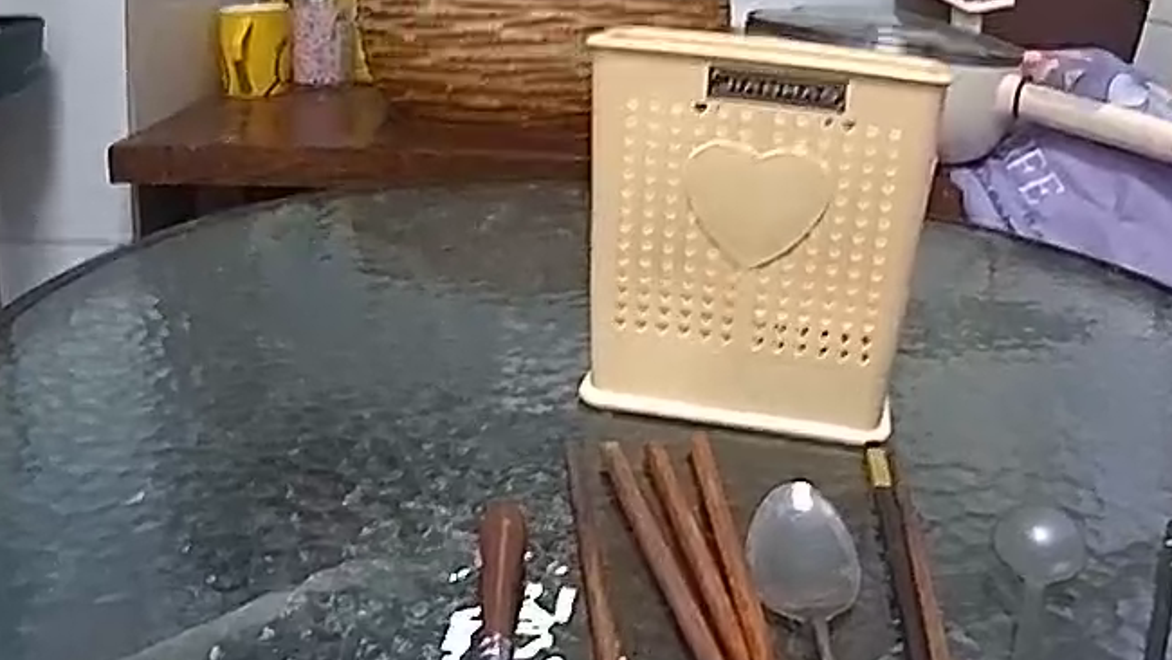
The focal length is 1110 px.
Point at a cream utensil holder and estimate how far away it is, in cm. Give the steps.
Pixel: (765, 228)
Edge pixels: (592, 210), (914, 255)
Size in pixels = √((914 - 592)² + (255 - 210)²) = 325 px
Real size ≈ 13.0 cm
Depth = focal length × real size / size in pixels = 1110 × 13.0 / 325 = 44.4 cm
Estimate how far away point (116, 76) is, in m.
1.009
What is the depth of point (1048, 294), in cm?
68.0
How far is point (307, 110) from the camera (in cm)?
114.4
